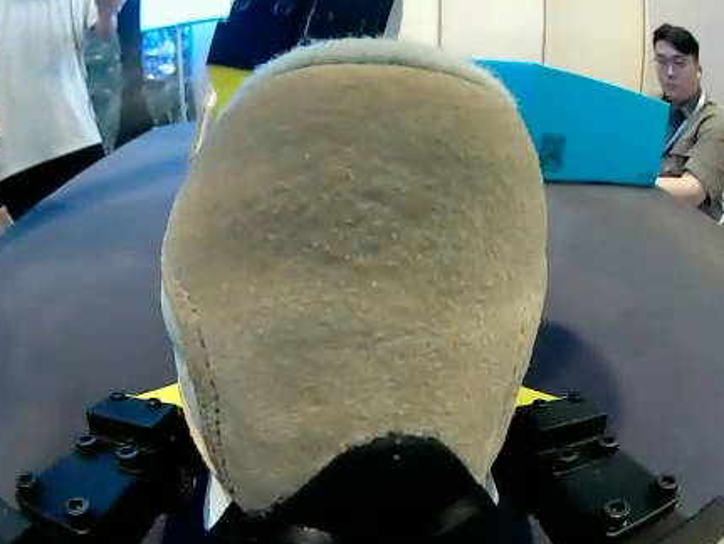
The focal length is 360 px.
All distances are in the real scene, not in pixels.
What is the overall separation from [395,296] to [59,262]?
298mm

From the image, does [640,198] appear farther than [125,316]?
Yes

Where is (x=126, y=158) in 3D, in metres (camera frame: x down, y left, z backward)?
(-0.191, 0.405, -0.490)

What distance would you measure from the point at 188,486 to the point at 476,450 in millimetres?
70

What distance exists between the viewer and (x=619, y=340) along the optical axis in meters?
0.159

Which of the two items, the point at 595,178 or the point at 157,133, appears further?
the point at 157,133

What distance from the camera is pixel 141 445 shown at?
61 mm

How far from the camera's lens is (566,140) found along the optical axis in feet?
1.171

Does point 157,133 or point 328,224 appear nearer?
point 328,224

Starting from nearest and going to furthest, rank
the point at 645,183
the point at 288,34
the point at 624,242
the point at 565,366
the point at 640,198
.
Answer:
the point at 288,34
the point at 565,366
the point at 624,242
the point at 640,198
the point at 645,183

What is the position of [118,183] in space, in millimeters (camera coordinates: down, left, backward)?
(-111, 319, -374)

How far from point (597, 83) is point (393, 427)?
0.464m

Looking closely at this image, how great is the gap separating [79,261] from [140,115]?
211.6 cm

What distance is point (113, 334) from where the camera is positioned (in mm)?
157

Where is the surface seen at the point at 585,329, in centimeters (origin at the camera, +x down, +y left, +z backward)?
(3.4, -12.5, -16.8)

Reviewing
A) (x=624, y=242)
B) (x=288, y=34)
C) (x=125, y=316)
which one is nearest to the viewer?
(x=288, y=34)

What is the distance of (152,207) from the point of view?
0.304 m

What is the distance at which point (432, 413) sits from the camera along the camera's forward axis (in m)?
0.058

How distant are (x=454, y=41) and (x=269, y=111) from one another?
2.351 m

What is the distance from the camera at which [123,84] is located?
158.7cm

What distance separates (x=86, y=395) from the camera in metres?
0.121

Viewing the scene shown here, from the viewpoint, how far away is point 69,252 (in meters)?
0.226

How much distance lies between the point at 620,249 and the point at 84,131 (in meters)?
1.157
